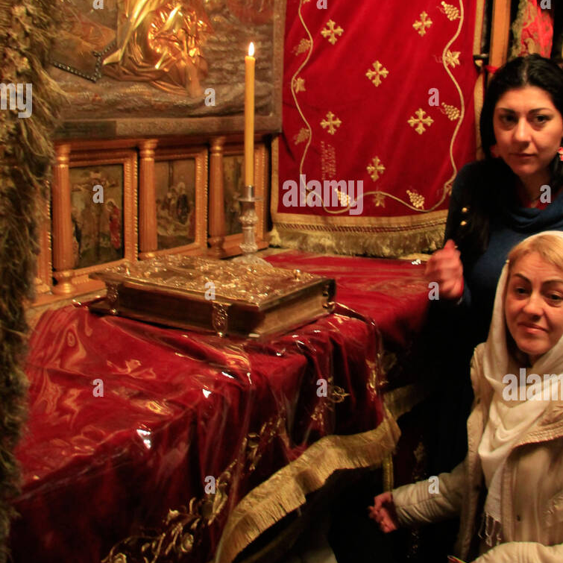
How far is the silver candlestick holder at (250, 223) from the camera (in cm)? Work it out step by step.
Endpoints: (245, 185), (251, 261)
True size ≈ 21.3 cm
Size in the image = √((251 - 245)² + (261 - 185)²) = 76 px
Focal length ≈ 750 px
Distance = focal length × true size / size in the image = 750 × 21.3 / 76 = 210.2 cm
